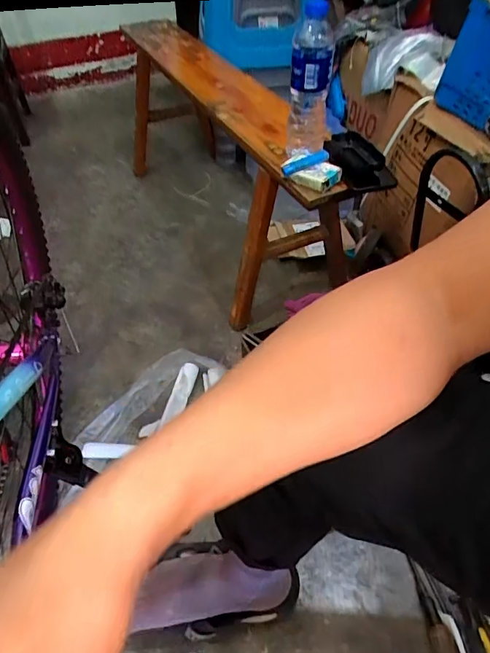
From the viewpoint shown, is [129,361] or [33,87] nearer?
[129,361]

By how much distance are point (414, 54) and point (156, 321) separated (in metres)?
0.862

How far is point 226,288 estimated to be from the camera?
1156 millimetres

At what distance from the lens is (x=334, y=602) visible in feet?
2.286

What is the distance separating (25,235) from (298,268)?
0.660 metres

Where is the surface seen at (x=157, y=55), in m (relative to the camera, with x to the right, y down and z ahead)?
(-0.201, -0.628, 1.043)

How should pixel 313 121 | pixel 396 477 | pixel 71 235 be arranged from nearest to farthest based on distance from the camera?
1. pixel 396 477
2. pixel 313 121
3. pixel 71 235

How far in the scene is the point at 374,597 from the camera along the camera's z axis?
0.699 meters

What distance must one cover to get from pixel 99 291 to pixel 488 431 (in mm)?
1001

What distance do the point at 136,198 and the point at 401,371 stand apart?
4.346ft

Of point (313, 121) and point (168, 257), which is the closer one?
point (313, 121)

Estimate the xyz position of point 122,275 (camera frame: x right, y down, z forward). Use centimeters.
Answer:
(-31.8, -13.2, 117.5)

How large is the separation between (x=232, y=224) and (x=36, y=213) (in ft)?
2.179

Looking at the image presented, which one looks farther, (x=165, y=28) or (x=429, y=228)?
(x=165, y=28)

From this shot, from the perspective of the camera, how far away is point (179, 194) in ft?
4.697

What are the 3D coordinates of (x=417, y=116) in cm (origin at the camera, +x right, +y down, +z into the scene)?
(35.8, -43.7, 93.7)

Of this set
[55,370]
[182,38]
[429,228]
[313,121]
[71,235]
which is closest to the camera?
[55,370]

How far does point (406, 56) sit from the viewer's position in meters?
1.059

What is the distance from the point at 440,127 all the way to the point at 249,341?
1.848ft

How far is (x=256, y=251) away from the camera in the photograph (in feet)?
3.193

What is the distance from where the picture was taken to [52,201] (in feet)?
4.308

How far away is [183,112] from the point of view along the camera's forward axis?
137.0 cm

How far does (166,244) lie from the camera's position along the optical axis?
4.125ft
